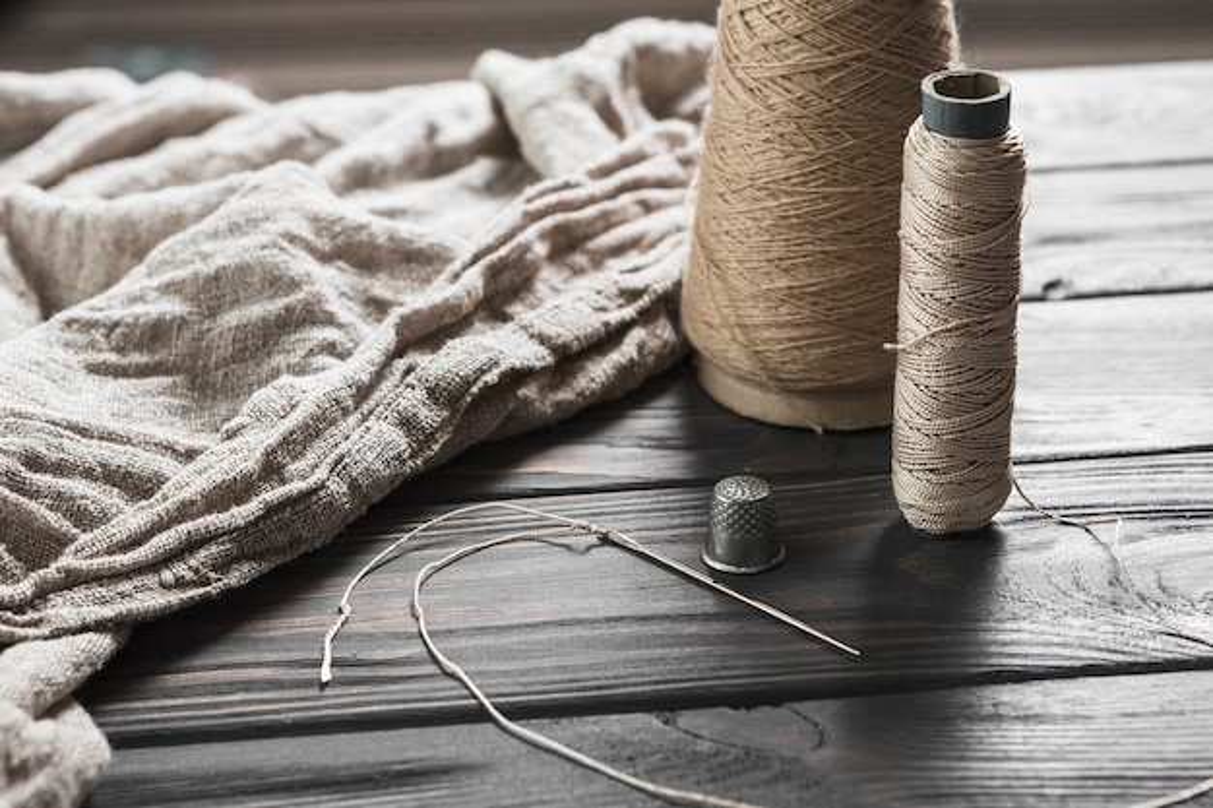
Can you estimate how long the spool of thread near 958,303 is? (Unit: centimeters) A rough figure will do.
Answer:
10 centimeters
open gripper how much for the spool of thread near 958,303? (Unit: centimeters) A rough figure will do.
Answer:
3 centimeters
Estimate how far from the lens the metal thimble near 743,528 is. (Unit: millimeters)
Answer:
560 millimeters
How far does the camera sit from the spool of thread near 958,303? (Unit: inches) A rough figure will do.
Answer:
22 inches
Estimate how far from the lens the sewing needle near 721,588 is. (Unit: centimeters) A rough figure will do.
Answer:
56 centimeters
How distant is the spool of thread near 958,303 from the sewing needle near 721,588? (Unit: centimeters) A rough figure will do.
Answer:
8 centimeters
